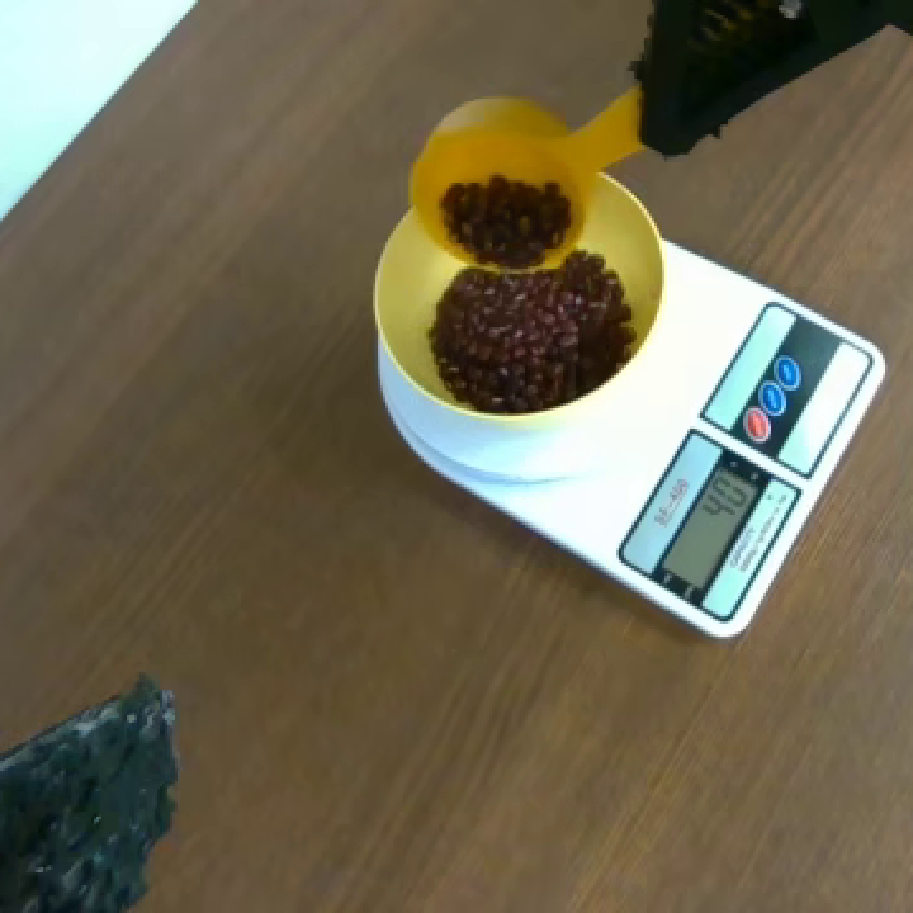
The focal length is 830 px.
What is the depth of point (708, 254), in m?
0.421
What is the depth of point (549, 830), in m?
0.343
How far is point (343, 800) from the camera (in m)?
0.356
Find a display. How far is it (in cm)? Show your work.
Location: (693, 559)
Opposite edges: (682, 577), (739, 478)
Size in the image = √((739 − 682)² + (577 − 478)²) = 114 px
True size ≈ 5.0 cm
Distance from the camera = focal length × true size ÷ size in the image = 830 × 5.0 ÷ 114 = 36.4 cm
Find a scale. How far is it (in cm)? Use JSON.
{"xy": [670, 493], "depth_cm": 36.0}
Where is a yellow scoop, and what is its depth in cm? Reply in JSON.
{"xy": [505, 138], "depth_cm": 28.0}
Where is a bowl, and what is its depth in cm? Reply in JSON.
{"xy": [417, 270], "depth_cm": 35.7}
